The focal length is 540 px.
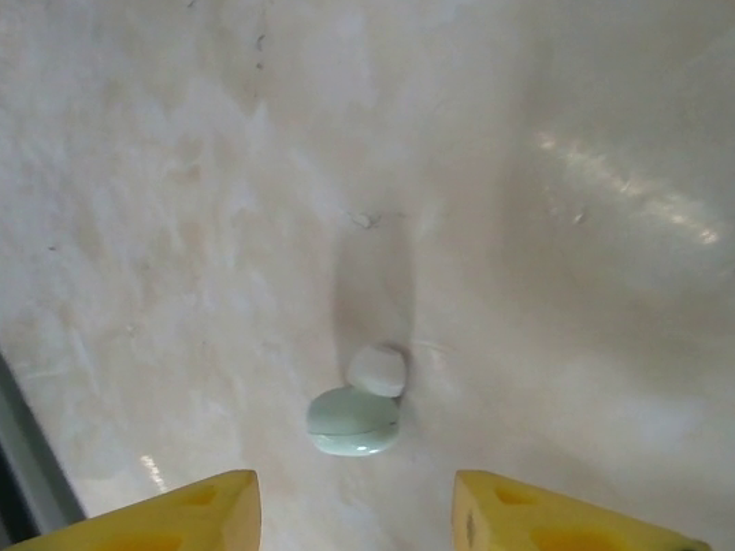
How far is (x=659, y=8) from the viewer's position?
8.7 cm

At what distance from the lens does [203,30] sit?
0.155 meters

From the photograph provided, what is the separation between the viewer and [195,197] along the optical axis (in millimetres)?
161

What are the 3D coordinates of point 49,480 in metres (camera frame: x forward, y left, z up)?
(0.239, 0.146, -0.095)

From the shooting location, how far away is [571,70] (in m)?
0.095

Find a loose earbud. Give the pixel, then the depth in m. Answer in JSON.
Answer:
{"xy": [356, 414], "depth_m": 0.116}

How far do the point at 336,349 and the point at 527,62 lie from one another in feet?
0.242

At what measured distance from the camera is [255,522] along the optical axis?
0.088m

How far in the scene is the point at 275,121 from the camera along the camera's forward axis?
0.139 meters

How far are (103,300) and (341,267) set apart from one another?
0.379 ft

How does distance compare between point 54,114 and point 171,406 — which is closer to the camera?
point 171,406

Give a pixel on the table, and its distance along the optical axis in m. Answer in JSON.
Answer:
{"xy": [559, 166], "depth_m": 0.097}

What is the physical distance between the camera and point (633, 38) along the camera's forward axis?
89mm

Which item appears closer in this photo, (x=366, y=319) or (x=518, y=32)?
(x=518, y=32)

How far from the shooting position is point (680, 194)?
0.282ft

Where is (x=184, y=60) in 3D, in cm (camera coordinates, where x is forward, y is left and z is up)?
(16.1, 5.5, 6.4)

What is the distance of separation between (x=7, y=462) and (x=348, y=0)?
27.8cm

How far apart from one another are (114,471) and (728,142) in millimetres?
212

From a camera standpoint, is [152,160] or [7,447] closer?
[152,160]
